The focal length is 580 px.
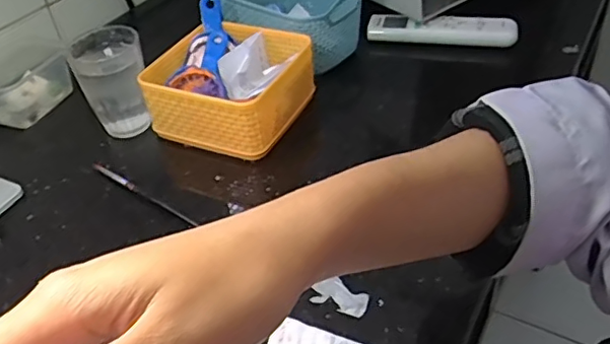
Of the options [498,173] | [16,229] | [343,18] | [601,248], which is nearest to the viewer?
[498,173]

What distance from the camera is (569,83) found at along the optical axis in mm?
312

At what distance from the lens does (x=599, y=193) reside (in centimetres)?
28.7

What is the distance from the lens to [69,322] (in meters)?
0.181

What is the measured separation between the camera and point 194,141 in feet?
1.797

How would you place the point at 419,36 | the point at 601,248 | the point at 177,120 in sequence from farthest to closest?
the point at 419,36 → the point at 177,120 → the point at 601,248

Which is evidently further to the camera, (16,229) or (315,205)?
(16,229)

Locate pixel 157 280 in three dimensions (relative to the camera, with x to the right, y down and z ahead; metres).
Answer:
(-0.047, 0.035, 0.187)

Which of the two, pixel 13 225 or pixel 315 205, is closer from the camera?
pixel 315 205

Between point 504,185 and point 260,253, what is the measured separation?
0.462 ft

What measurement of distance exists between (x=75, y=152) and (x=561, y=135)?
0.453 m

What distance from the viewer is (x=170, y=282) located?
0.613 feet

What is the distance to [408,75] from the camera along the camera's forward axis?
744 mm

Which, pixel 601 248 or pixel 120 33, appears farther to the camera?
pixel 120 33

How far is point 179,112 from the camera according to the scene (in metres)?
0.531

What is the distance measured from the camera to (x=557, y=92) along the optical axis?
12.02 inches

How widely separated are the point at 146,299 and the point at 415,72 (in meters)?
0.607

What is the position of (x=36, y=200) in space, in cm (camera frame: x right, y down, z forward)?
(-23.7, 2.5, 51.3)

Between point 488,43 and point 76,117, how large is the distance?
0.478 meters

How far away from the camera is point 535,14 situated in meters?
0.841

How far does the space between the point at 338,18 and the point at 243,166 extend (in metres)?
0.210

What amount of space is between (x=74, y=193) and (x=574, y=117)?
0.415 meters

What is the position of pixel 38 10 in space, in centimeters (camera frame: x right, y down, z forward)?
(-33.6, -20.4, 72.3)
